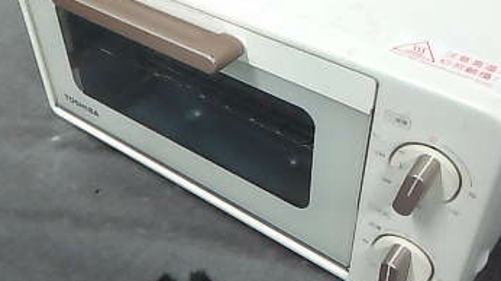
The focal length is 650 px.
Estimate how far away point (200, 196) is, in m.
0.507
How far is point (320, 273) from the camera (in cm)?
46.8
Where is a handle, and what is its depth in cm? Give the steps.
Pixel: (191, 45)
Endpoints: (138, 42), (152, 8)
Size in the image = √((152 − 138)² + (42 − 8)²) = 37 px
True size ≈ 2.2 cm
Depth = focal length × true size / size in the image = 650 × 2.2 / 37 = 38.6 cm
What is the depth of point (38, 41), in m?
0.531
